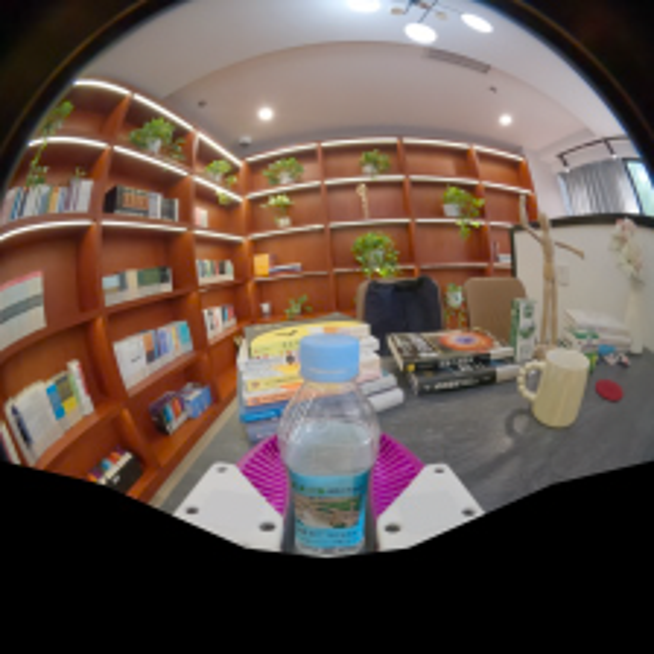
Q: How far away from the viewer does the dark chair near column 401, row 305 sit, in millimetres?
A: 1021 mm
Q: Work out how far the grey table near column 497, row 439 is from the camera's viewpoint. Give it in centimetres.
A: 23.6 cm
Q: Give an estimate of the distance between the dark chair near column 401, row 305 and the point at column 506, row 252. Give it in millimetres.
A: 2154 mm
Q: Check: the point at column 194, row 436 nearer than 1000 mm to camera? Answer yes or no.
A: No
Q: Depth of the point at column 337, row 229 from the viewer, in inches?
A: 94.9 in
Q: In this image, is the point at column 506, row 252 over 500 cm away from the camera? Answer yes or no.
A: No
